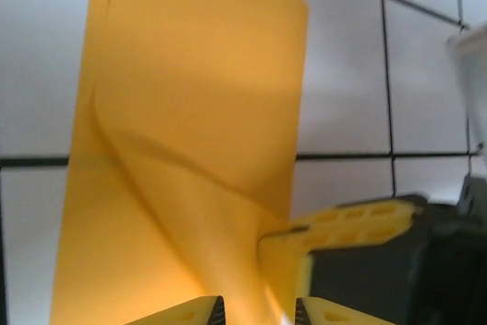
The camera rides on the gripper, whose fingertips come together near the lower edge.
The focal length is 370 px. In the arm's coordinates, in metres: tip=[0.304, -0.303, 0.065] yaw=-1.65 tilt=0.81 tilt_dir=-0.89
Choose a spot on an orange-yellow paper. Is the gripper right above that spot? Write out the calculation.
Orange-yellow paper: at (181, 168)
Going straight down, the gripper lands at: (169, 277)
Error right in the image ≈ 0.004 m
Error up in the image ≈ 0.041 m
Image right, in the arm's axes = (cos(yaw), sin(yaw)) = (cos(-1.65), sin(-1.65)) = (-0.079, -0.997)
Image up, in the arm's axes = (-sin(yaw), cos(yaw)) = (0.997, -0.079)
Move = error right · image right + error up · image up = 0.004 · (-0.079, -0.997) + 0.041 · (0.997, -0.079) = (0.041, -0.007) m
Target = tip + move = (0.304, -0.303) + (0.041, -0.007) = (0.345, -0.310) m
Distance to move = √(0.041² + (-0.007)²) = 0.042 m
Lined up (within 0.02 m)? 0.042 ≥ 0.02, so no
